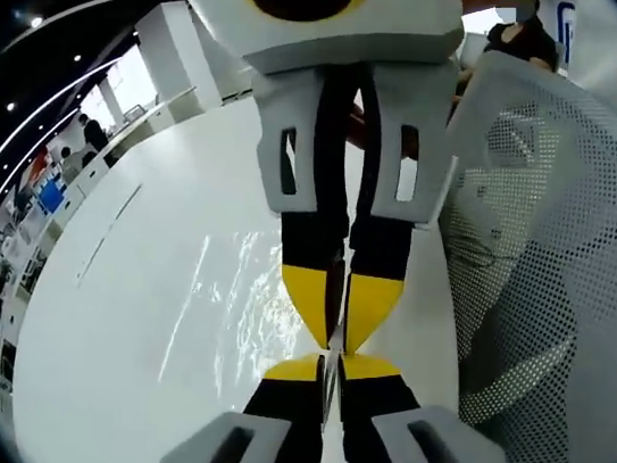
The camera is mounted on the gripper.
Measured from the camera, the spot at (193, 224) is 0.305 metres away.
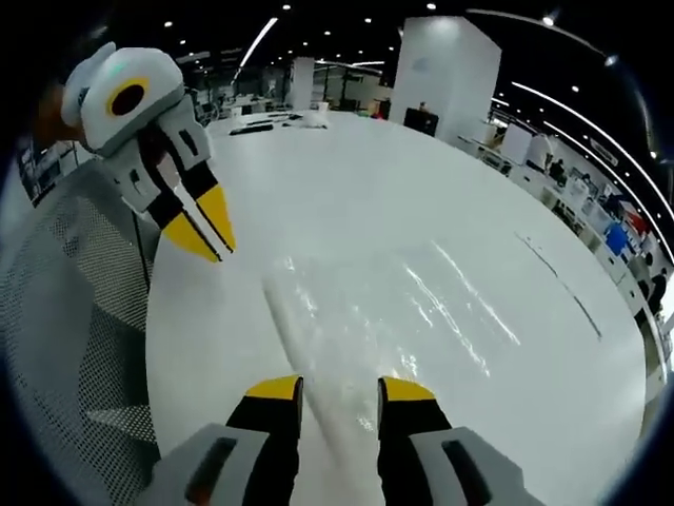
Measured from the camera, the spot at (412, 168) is 0.485 metres away.
